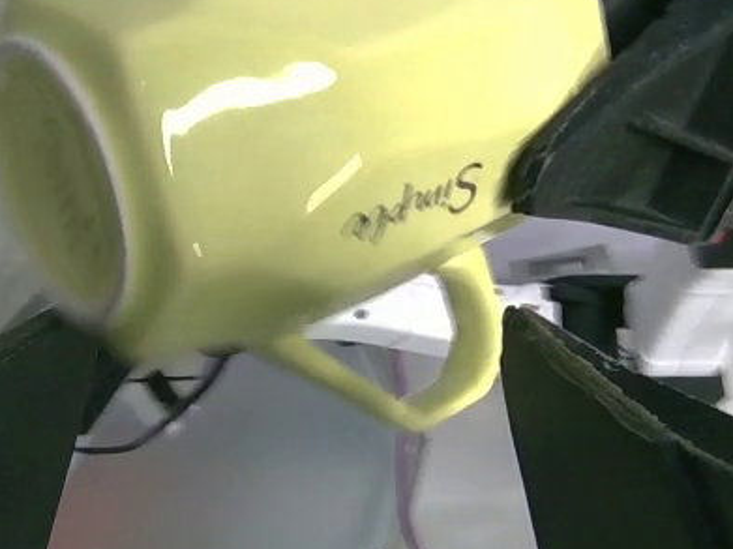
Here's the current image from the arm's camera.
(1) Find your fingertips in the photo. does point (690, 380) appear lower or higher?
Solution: lower
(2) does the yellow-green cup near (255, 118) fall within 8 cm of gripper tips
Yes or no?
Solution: yes
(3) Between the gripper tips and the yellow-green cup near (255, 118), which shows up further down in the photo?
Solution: the gripper tips
